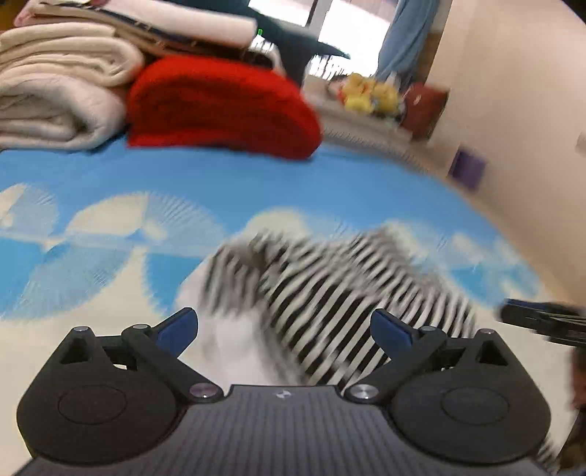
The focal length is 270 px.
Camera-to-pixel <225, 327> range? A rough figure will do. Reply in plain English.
Looks like 28 centimeters.
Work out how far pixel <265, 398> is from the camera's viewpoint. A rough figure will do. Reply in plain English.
I'd say 6 centimeters.
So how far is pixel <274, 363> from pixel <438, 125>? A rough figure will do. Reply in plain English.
~176 centimeters
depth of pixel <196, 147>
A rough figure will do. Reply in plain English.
Looks like 72 centimeters.
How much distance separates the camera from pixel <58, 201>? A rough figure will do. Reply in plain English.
Around 39 centimeters.
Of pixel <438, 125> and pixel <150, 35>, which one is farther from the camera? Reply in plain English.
Pixel <438, 125> lies farther out.
